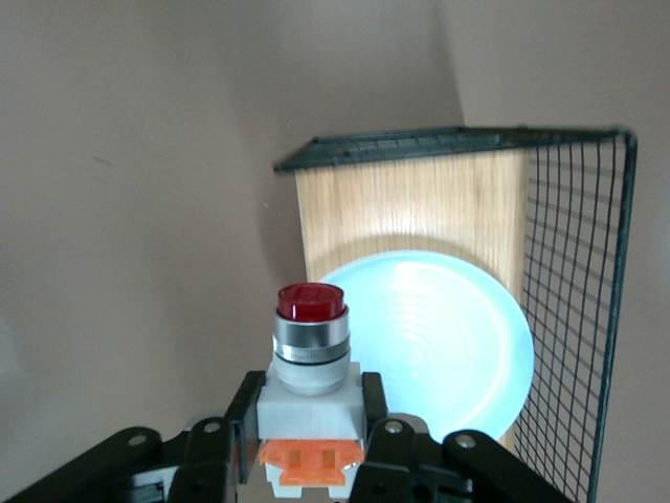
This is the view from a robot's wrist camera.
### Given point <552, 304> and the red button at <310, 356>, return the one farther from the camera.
point <552, 304>

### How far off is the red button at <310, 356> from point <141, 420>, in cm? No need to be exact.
48

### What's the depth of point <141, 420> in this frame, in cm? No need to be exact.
51

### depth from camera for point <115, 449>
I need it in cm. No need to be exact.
10

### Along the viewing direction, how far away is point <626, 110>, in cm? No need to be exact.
40

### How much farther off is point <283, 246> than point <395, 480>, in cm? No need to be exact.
36

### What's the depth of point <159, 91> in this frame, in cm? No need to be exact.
40

